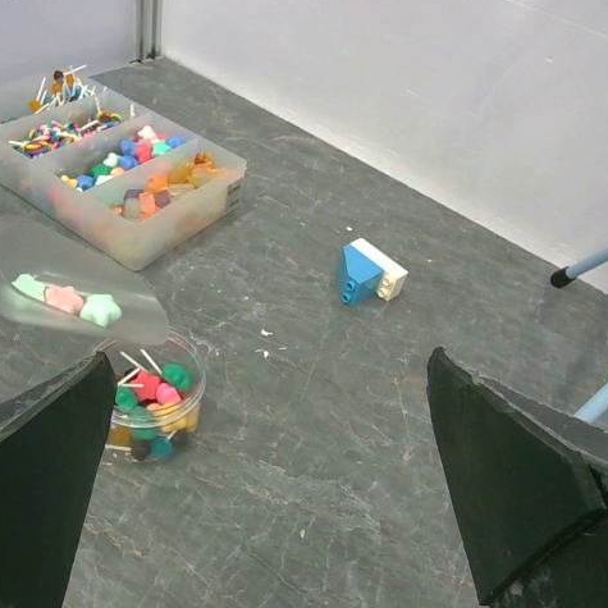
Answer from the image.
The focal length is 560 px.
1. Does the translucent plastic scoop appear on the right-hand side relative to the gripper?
no
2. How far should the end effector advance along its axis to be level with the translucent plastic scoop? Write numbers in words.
thirteen centimetres
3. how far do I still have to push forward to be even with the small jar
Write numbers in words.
nine centimetres
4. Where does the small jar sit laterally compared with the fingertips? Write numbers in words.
left eight centimetres
